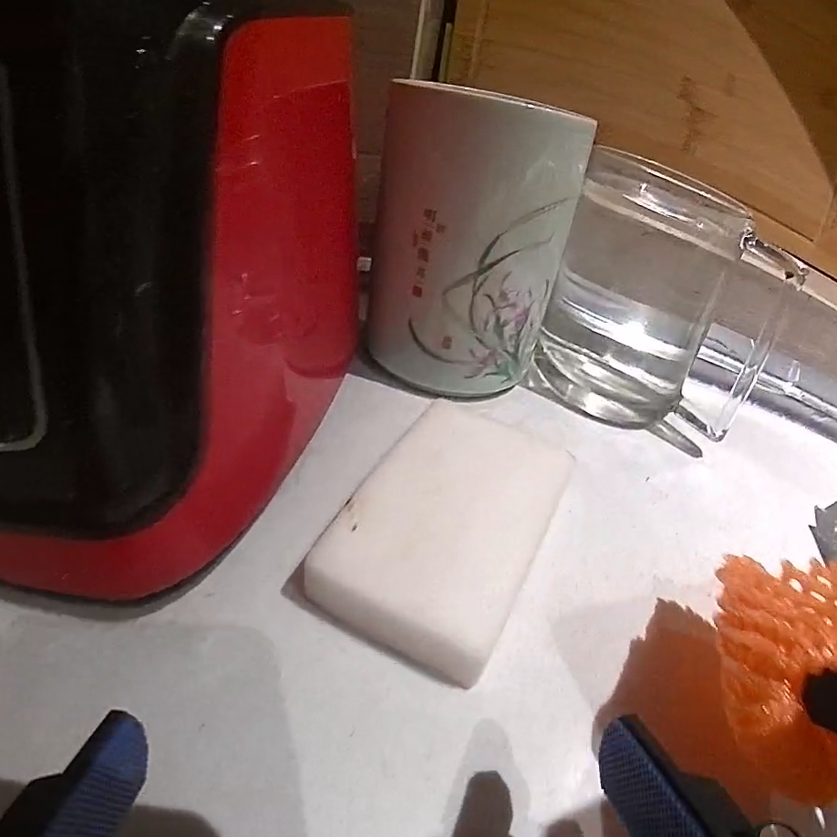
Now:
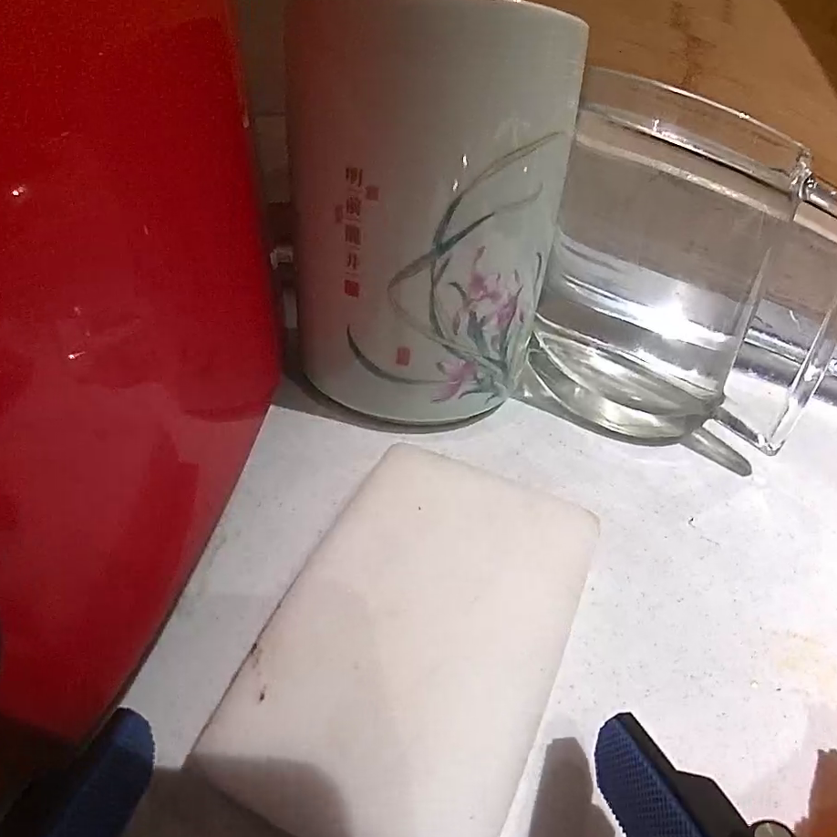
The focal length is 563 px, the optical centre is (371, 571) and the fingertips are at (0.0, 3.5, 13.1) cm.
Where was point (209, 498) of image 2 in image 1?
[302, 428]
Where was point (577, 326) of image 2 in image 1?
[571, 339]
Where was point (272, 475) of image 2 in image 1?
[346, 417]
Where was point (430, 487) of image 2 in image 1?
[463, 425]
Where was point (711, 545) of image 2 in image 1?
[662, 496]
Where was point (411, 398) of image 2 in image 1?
[449, 374]
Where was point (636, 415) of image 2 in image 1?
[612, 405]
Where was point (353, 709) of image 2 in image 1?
[410, 542]
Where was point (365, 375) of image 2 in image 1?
[417, 354]
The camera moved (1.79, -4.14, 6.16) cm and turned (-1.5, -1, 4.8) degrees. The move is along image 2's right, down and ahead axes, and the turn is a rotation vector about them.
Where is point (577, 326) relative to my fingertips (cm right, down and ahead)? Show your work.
In image 1: (571, 339)
Lens distortion: too large to triangulate
Estimated depth: about 18.1 cm
Right of the camera: about 7.5 cm
Down from the camera: about -8.9 cm
From the fingertips = (right, down, depth) - fingertips = (7.5, -8.9, 18.1) - (0.0, 3.5, 13.1) = (7.5, -12.4, 5.0) cm
Between the fingers? no
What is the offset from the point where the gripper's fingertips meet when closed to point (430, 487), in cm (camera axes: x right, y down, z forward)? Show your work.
In image 1: (463, 425)
Lens distortion: small
With the camera's turn undone = (463, 425) rotated by (1.5, 1, -4.8) degrees = (461, 401)
Disparity in y = 401 - 487 = -86 px
Pixels from centre = 401 - 571 = -170 px
Depth = (focal length * move down - pixels from centre * move ahead) / disparity = (563 * (-4.14) - (-170) * 6.16) / (-86) = (-2330.82 - (-1047.2)) / (-86) = -1283.62 / (-86) = 14.9 cm
Right of the camera = (x - centre x) * depth / focal length = (430 - 371) * 14.9 / 563 = 1.6 cm
Down from the camera = (y - centre y) * depth / focal length = (487 - 571) * 14.9 / 563 = -2.2 cm
From the fingertips = (right, down, depth) - fingertips = (1.6, -2.2, 14.9) - (0.0, 3.5, 13.1) = (1.6, -5.7, 1.8) cm
Between the fingers? no
